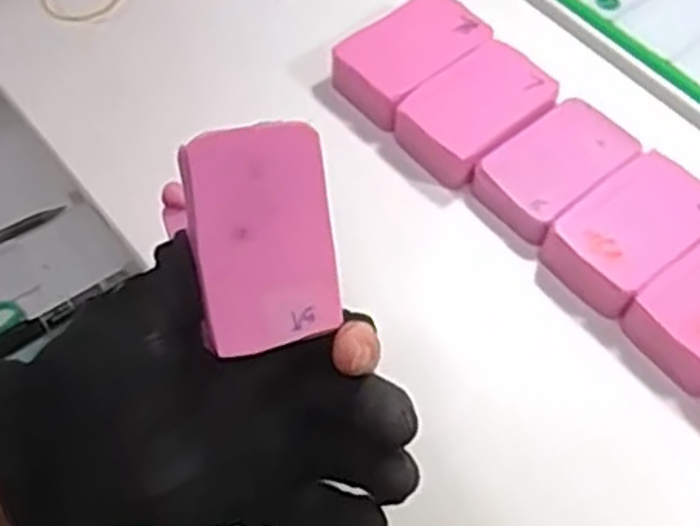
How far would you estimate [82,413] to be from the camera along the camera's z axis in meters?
0.273

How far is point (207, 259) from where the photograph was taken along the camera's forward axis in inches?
10.83

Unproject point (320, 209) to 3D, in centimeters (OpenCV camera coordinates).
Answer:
(-1.0, -1.8, 28.8)

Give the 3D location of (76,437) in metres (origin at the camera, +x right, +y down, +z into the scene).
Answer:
(-0.087, 0.055, 0.273)

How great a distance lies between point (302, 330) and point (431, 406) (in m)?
0.087

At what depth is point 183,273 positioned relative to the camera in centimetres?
27.9

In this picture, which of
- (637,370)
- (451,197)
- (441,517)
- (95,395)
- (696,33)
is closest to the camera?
(95,395)

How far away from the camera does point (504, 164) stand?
396mm

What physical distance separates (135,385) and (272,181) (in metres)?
0.078

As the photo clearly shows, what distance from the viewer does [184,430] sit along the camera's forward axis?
28.2 cm

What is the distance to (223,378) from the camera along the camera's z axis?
0.928 ft

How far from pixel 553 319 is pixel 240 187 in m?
0.167

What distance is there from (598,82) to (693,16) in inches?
3.07

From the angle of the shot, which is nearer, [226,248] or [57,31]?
[226,248]

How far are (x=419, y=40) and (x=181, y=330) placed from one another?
0.215m

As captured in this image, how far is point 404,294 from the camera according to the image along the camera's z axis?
37.3 centimetres

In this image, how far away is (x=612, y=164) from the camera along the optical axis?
39.6 cm

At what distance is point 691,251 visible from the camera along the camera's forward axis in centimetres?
36.5

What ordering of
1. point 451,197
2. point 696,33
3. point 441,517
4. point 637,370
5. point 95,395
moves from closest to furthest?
point 95,395, point 441,517, point 637,370, point 451,197, point 696,33

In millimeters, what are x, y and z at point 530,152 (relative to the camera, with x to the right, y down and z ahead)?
(82, -50, 400)

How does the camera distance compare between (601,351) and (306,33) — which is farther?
(306,33)

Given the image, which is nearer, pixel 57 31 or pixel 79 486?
pixel 79 486

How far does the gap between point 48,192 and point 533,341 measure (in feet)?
1.052
